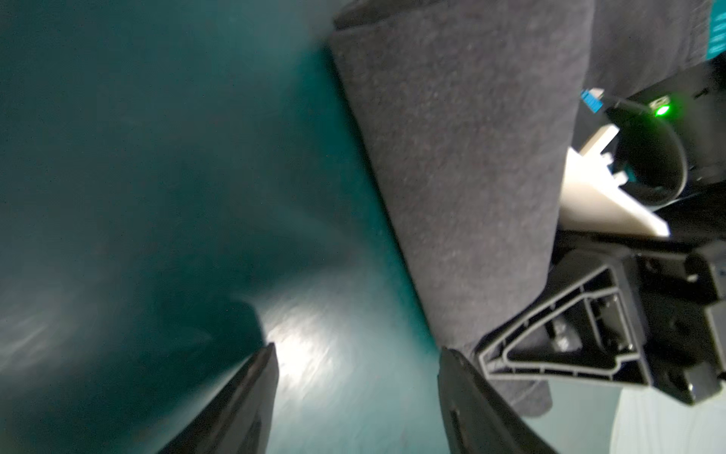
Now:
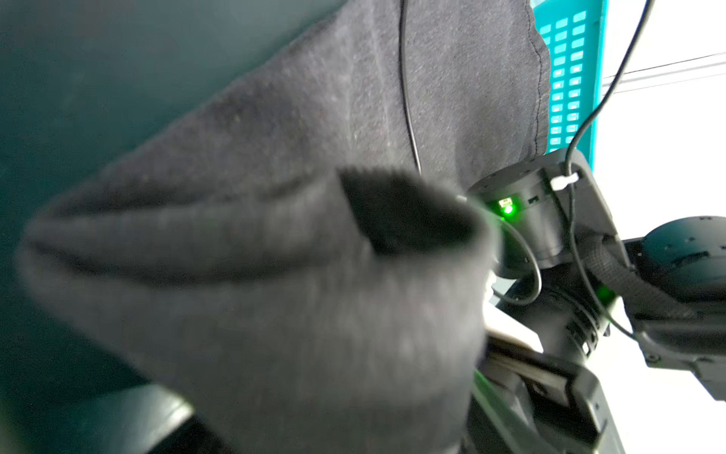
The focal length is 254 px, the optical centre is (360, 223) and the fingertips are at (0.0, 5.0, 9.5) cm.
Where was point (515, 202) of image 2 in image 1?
[674, 98]
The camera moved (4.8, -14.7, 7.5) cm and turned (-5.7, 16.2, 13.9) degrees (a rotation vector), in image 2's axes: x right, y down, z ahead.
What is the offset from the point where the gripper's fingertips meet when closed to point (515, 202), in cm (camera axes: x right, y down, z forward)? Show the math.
In image 1: (674, 98)
Lens distortion: small
Corrected for the turn = (674, 98) rotated by (5.7, -16.2, -13.9) degrees = (517, 46)
Disparity in y = 46 − 202 = -156 px
Pixels from centre = 46 − 223 = -177 px
Depth = (focal length × move down − pixels from centre × move ahead) / disparity = (254 × (-14.7) − (-177) × 7.5) / (-156) = (-3733.8 − (-1327.5)) / (-156) = -2406.3 / (-156) = 15.4 cm
Right of the camera = (x − centre x) × depth / focal length = (515 − 360) × 15.4 / 254 = 9.4 cm
Down from the camera = (y − centre y) × depth / focal length = (202 − 223) × 15.4 / 254 = -1.3 cm
Offset = (right, down, depth) − fingertips = (9.4, -1.3, 15.4) − (0.0, 5.0, 9.5) = (9.4, -6.3, 5.9) cm
Would closing now pinch that exact spot? no
